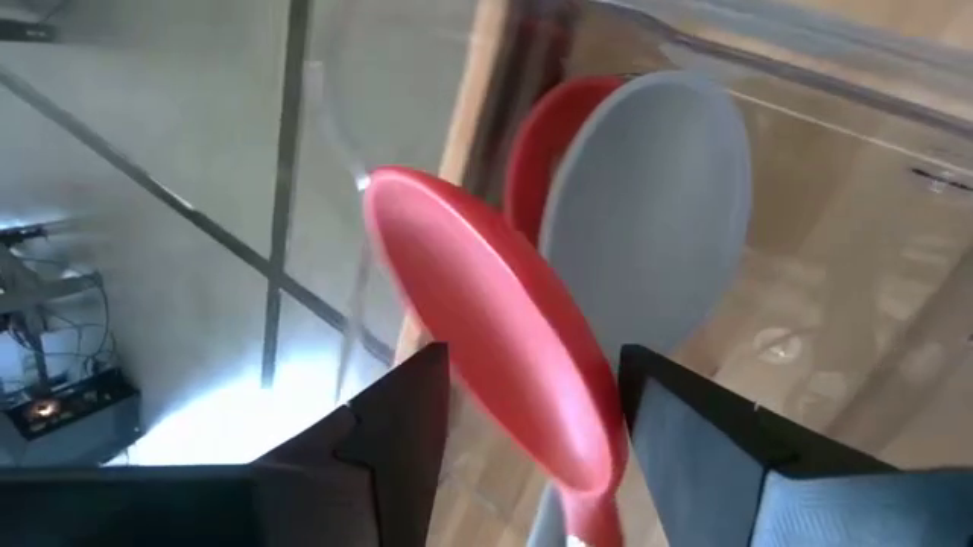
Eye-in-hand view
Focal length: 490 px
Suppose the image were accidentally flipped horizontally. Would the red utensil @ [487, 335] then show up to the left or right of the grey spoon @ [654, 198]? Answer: right
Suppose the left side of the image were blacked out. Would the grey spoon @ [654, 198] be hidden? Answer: no
